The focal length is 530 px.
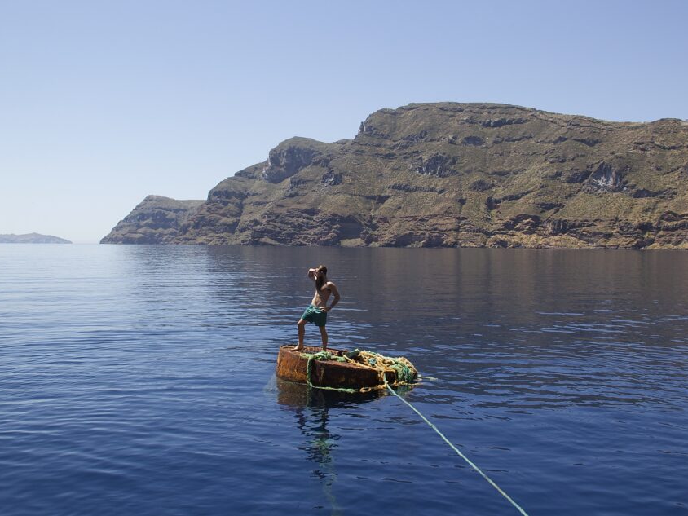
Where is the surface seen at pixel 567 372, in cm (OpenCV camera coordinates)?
(847, 437, 2035)

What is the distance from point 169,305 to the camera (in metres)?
40.4

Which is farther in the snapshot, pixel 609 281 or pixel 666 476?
pixel 609 281

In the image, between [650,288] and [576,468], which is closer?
[576,468]

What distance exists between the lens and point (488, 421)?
14581 mm

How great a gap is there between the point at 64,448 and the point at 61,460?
2.45 feet

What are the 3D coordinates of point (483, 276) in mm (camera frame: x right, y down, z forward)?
(17584, 2392, 67329)

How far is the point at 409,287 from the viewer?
53.9m

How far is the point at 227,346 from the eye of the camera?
2524cm

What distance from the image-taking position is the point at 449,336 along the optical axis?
1102 inches

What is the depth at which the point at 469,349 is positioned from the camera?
2469cm

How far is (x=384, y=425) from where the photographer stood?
1438cm

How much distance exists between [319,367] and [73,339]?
1549 centimetres

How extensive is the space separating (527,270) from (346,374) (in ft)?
224

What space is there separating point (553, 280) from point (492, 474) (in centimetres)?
5429

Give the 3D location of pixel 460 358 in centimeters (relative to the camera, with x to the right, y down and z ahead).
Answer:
(497, 431, 2287)

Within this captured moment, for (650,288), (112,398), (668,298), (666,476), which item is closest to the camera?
(666,476)

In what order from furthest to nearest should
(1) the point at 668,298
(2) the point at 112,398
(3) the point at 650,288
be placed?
(3) the point at 650,288 > (1) the point at 668,298 > (2) the point at 112,398

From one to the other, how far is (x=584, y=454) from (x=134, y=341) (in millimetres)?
20783

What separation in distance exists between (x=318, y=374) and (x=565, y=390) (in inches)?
325

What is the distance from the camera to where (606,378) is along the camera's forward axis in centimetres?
1949

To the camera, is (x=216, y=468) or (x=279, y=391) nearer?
(x=216, y=468)

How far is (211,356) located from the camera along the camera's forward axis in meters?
22.8
